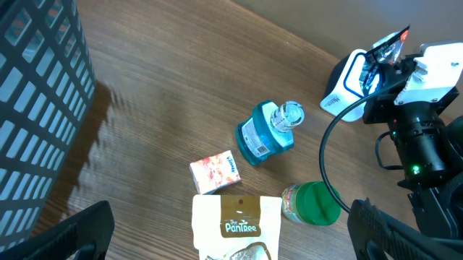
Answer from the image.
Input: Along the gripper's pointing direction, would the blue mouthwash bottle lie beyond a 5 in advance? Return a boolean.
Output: true
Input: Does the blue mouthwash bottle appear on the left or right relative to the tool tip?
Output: right
